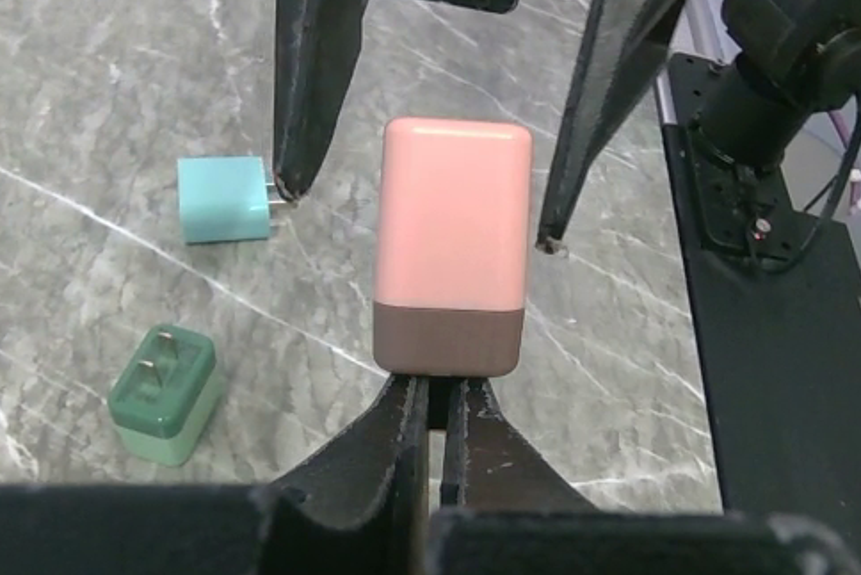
- If this photo were flipped upside down, would the green plug at (166,390) appear above the small teal plug at (221,198)?
= yes
- Does a band rising from the image's bottom edge touch the green plug at (166,390) before it touches the small teal plug at (221,198)?
= yes
- If the small teal plug at (221,198) were moved slightly leftward in the frame, would it get farther from the pink plug at (454,246) in the image?
= yes
- The green plug at (166,390) would end up on which side, right or left, if the picture were turned through 180°?
= right
- Someone named the side of the pink plug at (454,246) that the small teal plug at (221,198) is on and got it right. Which side did they name, left or right?
= left
